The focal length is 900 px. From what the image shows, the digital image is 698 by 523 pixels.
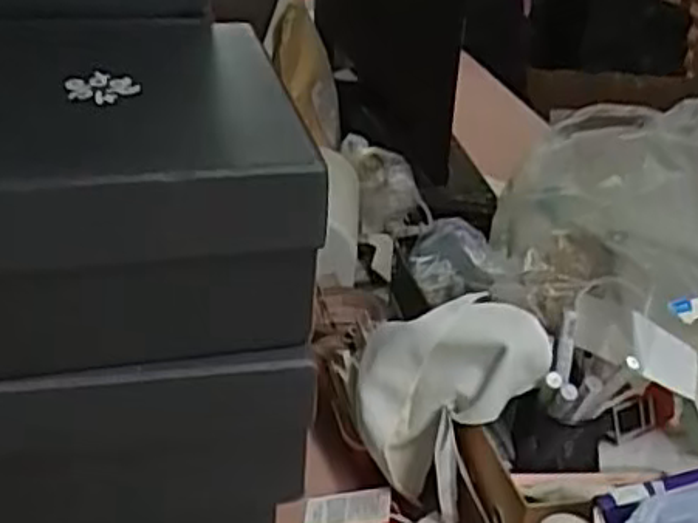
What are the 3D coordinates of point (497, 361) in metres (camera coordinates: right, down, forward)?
(0.124, 0.084, 0.754)

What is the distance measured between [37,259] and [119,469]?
11.3cm

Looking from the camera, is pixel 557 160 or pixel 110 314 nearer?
pixel 110 314

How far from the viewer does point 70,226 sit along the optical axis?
0.358m

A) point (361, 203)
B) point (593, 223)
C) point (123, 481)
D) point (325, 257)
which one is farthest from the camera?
point (361, 203)

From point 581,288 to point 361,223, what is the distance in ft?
1.264

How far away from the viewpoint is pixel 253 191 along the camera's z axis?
14.70 inches

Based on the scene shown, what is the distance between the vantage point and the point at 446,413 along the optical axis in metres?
0.780

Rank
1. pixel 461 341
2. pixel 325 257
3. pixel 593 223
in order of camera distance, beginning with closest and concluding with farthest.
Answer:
pixel 461 341 → pixel 593 223 → pixel 325 257

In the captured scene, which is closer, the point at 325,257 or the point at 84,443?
the point at 84,443

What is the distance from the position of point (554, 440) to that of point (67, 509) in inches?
20.54

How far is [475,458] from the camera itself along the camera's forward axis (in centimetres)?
78.7

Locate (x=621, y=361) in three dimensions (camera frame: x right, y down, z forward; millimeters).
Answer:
(239, 88, 787)

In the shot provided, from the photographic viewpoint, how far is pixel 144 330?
39.5cm

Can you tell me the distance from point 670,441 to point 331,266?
387 mm

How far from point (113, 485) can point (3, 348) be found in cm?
8.9

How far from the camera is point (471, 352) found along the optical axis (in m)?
0.763

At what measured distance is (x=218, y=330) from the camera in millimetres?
408

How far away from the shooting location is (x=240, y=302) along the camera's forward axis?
0.399m

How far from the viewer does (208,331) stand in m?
0.407

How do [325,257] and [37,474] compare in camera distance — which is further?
[325,257]

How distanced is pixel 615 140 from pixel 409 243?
250 millimetres

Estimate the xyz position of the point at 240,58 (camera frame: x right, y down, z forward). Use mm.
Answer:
(-55, -103, 459)
